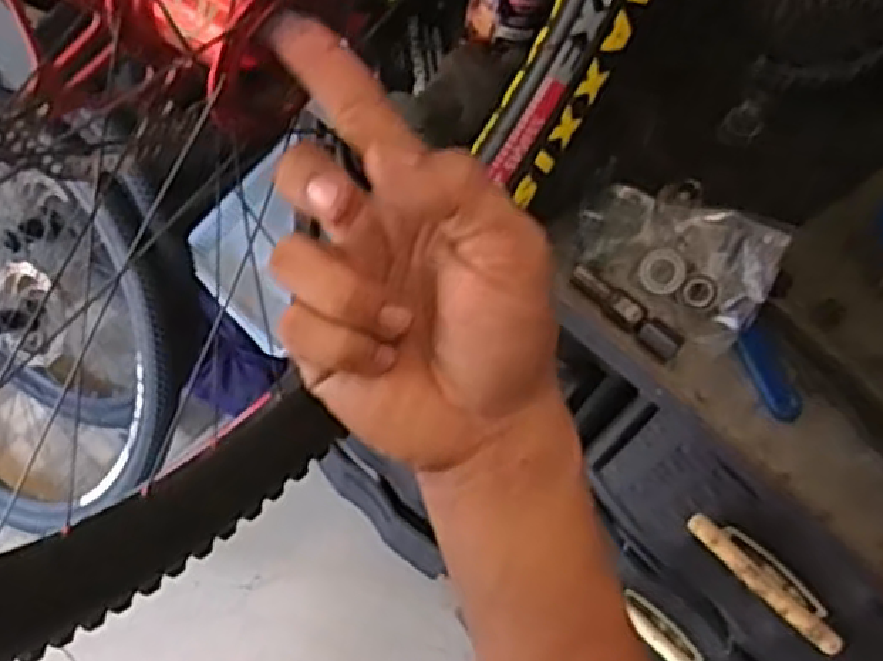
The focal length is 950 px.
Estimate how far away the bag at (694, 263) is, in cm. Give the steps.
Opposite edges: (574, 235), (767, 300)
Physical span ≈ 15.0 cm
Span in pixels = √((767 − 574)² + (300 − 235)²) = 204 px
Distance from the camera = focal length × physical span / span in pixels = 950 × 15.0 / 204 = 69.9 cm
